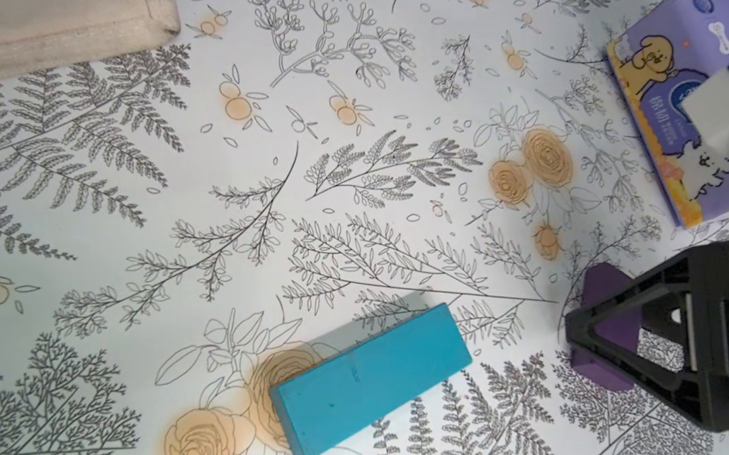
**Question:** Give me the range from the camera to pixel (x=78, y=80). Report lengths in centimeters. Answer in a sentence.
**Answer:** Measured from the camera, pixel (x=78, y=80) is 20.1 centimeters away.

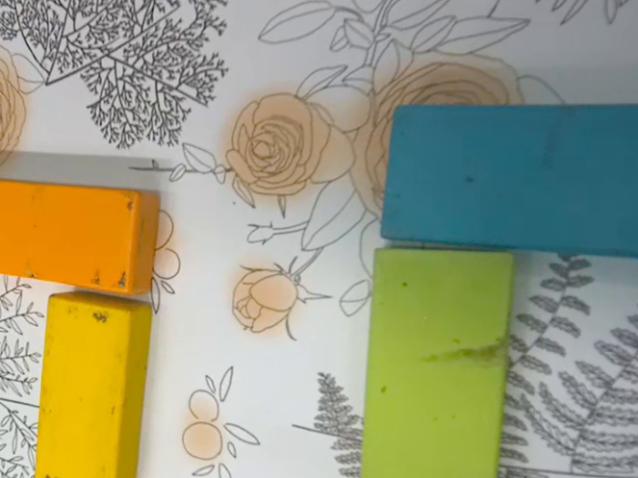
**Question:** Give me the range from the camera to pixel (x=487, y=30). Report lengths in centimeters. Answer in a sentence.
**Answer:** Measured from the camera, pixel (x=487, y=30) is 17.8 centimeters away.

